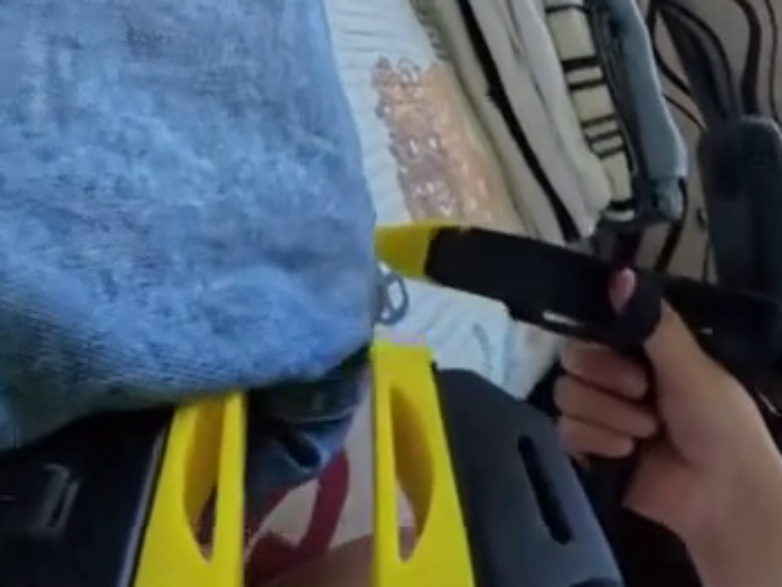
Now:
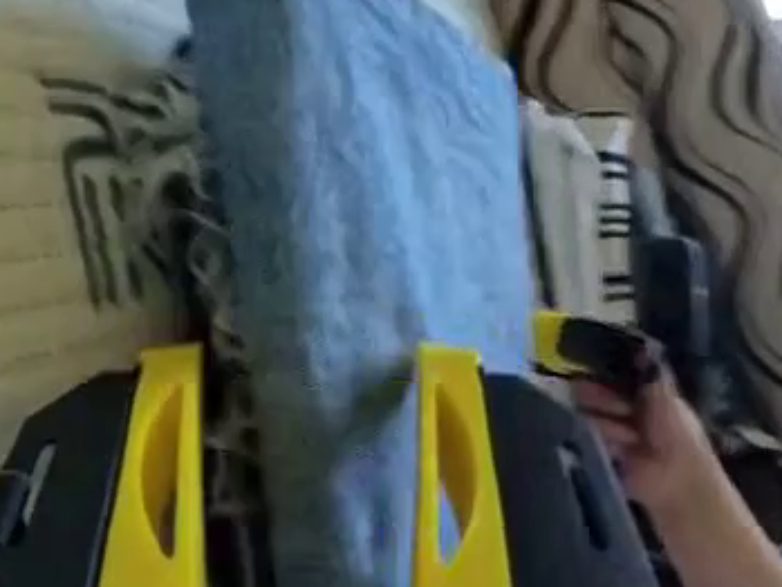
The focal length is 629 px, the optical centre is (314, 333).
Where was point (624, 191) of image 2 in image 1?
out of view
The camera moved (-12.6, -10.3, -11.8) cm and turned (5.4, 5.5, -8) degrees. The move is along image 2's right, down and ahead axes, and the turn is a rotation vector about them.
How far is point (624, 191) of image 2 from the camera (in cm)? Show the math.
In image 1: out of view, so can't triangulate
Estimated depth ≈ 65.7 cm
